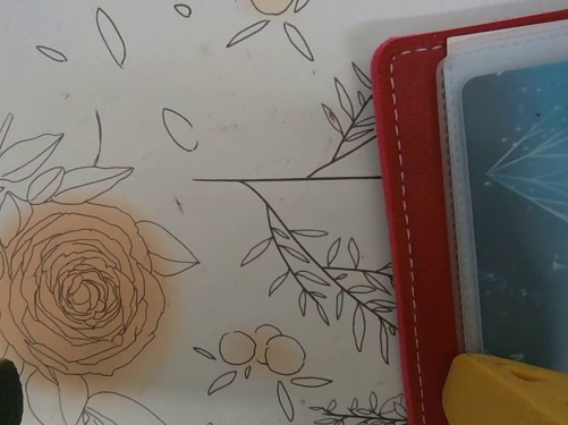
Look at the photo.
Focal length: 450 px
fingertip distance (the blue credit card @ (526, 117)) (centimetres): 8
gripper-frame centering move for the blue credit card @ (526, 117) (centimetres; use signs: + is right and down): [6, -5]
